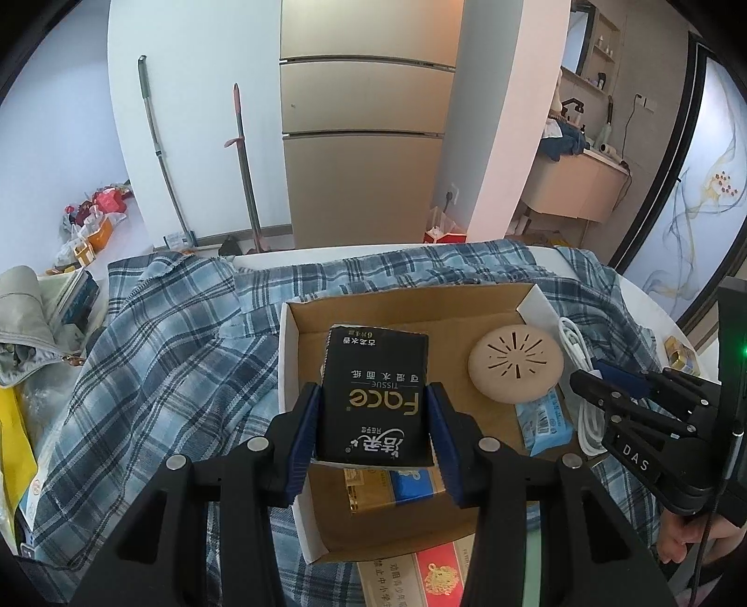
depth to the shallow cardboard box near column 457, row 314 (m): 0.266
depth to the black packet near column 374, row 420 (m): 0.106
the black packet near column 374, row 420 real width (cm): 4.1
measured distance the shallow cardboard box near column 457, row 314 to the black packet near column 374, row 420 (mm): 183
